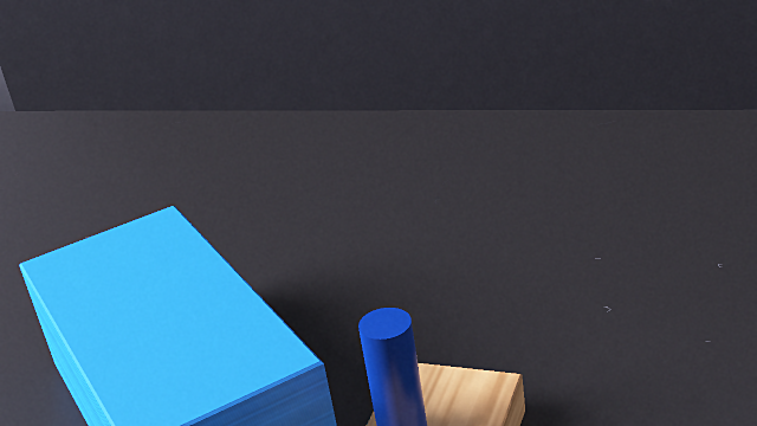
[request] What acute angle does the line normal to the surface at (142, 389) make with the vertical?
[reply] 0°.
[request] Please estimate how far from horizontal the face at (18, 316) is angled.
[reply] 0°.
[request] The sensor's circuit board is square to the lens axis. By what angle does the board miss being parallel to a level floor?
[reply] 60°.
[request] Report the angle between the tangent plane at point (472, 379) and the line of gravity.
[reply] 90°.
